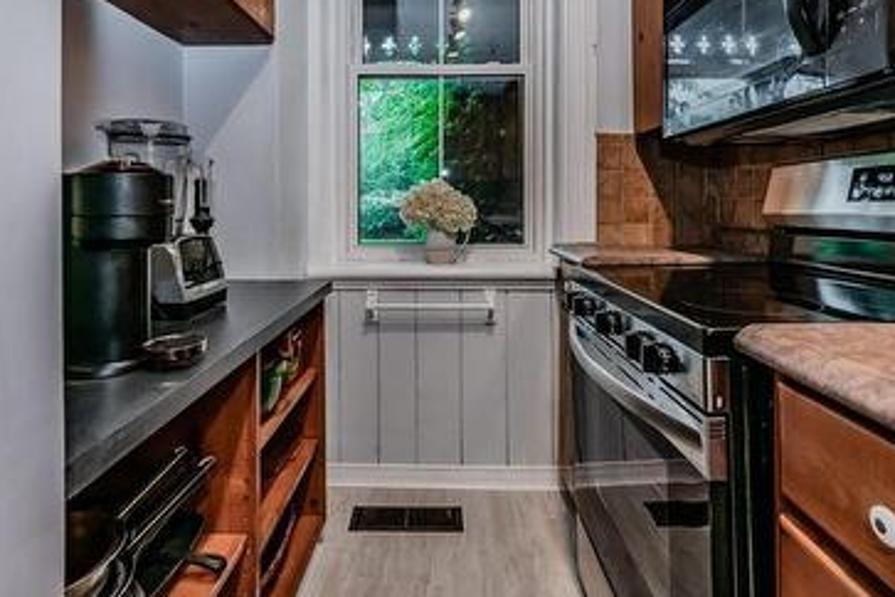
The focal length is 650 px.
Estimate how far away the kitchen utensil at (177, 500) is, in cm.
109.2
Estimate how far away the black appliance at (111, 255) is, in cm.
96.6
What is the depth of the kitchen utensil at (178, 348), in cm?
101.9
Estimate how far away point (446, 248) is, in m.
2.527
